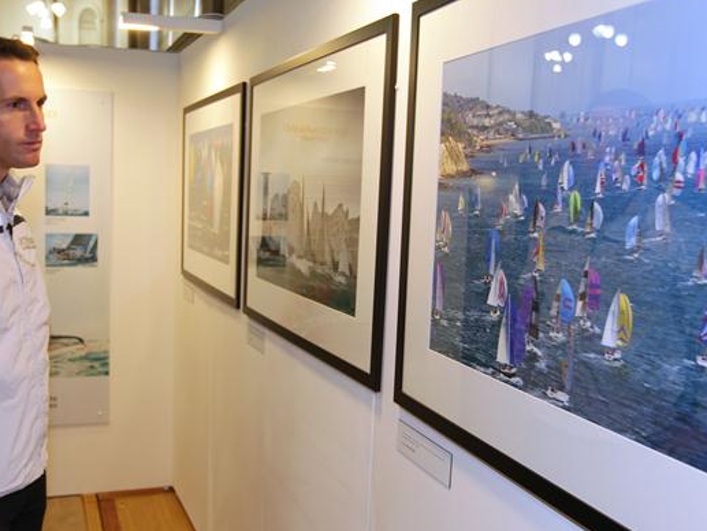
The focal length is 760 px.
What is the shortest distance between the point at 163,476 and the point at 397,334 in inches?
121

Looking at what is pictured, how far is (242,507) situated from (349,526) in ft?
3.41

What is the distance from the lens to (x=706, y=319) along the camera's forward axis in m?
0.91

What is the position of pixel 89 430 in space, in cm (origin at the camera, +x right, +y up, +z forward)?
(-149, -93, 413)

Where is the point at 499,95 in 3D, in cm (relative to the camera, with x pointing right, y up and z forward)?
(24, 29, 131)

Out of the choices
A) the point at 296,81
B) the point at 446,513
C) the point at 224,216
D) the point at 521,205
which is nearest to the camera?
the point at 521,205

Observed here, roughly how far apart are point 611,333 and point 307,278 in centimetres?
126

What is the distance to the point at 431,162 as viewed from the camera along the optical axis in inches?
60.7

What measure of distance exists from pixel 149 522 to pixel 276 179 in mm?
2302

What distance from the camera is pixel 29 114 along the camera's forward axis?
1728mm

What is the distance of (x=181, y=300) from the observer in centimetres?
402

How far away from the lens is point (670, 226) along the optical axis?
960mm

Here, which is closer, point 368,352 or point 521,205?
point 521,205

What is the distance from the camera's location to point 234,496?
302 cm

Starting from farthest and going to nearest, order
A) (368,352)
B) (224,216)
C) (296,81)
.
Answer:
(224,216)
(296,81)
(368,352)

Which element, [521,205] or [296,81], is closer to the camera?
[521,205]

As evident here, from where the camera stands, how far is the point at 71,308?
3.98 m

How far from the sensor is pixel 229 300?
3006 mm

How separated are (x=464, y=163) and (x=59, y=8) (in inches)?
169

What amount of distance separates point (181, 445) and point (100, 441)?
51cm

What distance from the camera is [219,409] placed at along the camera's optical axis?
129 inches

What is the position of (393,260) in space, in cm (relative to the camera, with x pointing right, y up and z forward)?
(9, 1, 174)
